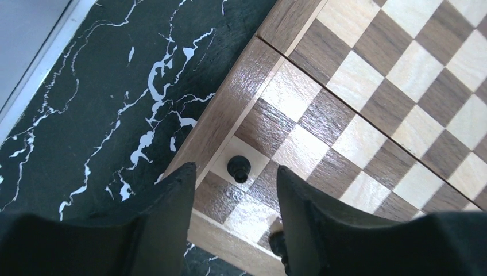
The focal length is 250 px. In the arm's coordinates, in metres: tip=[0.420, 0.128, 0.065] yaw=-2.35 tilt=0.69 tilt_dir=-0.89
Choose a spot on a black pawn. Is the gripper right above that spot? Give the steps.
Black pawn: at (239, 167)
Spot straight below the gripper: (233, 163)
Error right in the image ~ 0.004 m
Error up in the image ~ -0.003 m
Image right, in the arm's axes = (cos(yaw), sin(yaw)) = (cos(-2.35), sin(-2.35)) = (-0.703, -0.711)
Image up, in the arm's axes = (-sin(yaw), cos(yaw)) = (0.711, -0.703)
Move = error right * image right + error up * image up = 0.004 * (-0.703, -0.711) + (-0.003) * (0.711, -0.703) = (-0.005, -0.001) m
Target = tip + move = (0.420, 0.128) + (-0.005, -0.001) = (0.415, 0.127) m
Distance to move = sqrt((-0.005)**2 + (-0.001)**2) = 0.005 m
Lined up (within 0.02 m)? 0.005 < 0.02, so yes
